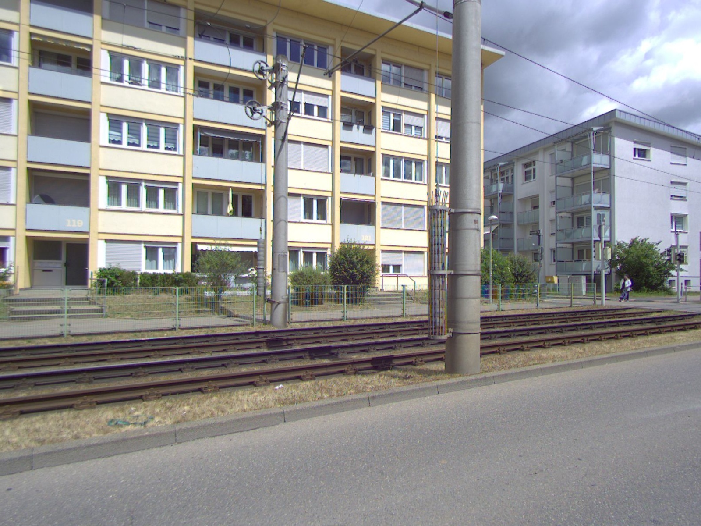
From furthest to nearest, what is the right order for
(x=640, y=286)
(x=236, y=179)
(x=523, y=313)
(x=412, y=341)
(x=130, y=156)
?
1. (x=640, y=286)
2. (x=236, y=179)
3. (x=130, y=156)
4. (x=523, y=313)
5. (x=412, y=341)

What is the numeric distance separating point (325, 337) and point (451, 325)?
4651mm

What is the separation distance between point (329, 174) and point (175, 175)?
7.73m

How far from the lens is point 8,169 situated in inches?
657

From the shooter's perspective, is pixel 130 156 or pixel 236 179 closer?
pixel 130 156

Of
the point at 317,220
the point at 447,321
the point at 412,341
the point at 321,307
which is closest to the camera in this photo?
the point at 447,321

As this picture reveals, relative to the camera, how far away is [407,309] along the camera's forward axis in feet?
53.4

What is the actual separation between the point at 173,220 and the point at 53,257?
5.16 m

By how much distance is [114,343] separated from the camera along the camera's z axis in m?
9.29

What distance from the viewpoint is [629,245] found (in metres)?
31.8

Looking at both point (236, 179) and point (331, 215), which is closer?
point (236, 179)

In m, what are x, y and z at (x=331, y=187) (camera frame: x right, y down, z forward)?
(-1.01, -3.84, 22.89)

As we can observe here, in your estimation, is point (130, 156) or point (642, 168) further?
point (642, 168)

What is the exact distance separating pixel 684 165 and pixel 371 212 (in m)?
31.6

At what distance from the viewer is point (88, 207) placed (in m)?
17.6

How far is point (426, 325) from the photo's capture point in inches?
241

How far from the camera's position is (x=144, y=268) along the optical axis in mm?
16414

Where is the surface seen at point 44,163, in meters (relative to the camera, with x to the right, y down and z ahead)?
(-12.37, -3.85, 17.07)

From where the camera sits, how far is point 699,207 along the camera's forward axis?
46467mm

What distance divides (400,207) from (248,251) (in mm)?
9102

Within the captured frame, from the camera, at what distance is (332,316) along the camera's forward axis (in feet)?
45.9

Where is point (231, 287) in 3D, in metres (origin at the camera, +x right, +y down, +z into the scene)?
(-5.13, 1.00, 18.29)

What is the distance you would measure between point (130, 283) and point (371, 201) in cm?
1311
